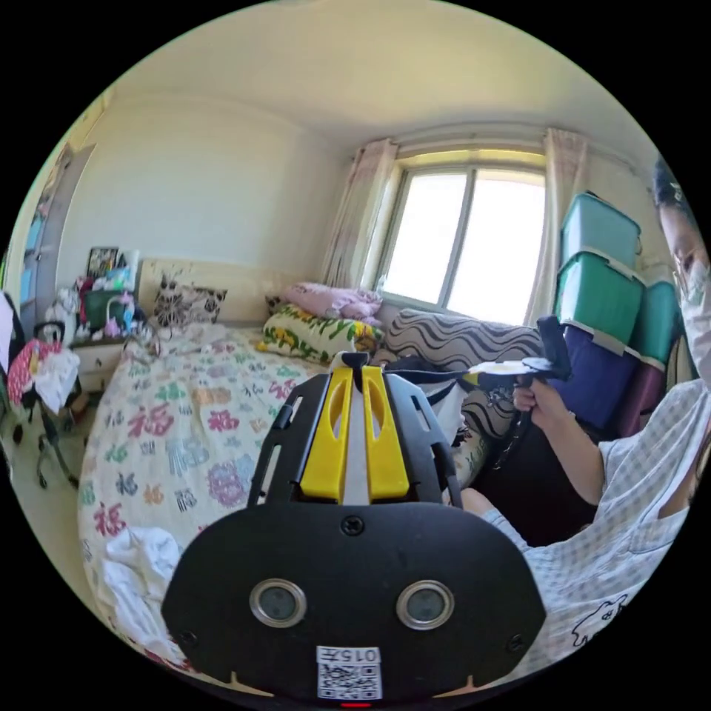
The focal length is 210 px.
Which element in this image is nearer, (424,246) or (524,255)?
(524,255)

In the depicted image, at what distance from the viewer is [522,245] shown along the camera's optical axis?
1.590m

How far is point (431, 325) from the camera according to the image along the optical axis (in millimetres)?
1844

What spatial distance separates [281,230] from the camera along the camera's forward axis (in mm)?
2702

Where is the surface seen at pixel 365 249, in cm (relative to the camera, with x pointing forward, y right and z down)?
(261.9, 8.0, -156.5)

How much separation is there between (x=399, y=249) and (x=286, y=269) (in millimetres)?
1802

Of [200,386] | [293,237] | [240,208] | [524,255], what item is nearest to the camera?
[200,386]

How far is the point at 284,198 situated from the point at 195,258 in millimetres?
1599

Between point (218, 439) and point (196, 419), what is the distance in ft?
0.693

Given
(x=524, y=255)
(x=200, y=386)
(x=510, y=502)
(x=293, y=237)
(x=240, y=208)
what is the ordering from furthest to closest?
(x=293, y=237) → (x=240, y=208) → (x=524, y=255) → (x=200, y=386) → (x=510, y=502)

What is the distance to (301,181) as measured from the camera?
248.1cm

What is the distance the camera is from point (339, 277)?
113.79 inches

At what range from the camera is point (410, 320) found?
79.35 inches

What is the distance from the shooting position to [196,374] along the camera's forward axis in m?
1.298

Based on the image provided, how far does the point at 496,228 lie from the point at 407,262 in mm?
1248

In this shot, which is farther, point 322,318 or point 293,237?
point 293,237

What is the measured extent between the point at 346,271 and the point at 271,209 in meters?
1.555

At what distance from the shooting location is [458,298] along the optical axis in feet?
7.177

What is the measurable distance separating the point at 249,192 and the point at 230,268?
46.58 inches

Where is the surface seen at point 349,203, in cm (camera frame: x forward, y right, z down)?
(259.1, -14.7, -240.5)

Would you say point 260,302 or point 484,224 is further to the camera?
point 260,302

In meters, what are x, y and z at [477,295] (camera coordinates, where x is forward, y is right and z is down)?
(2.034, 1.318, -0.745)

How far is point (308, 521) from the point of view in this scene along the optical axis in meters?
0.046
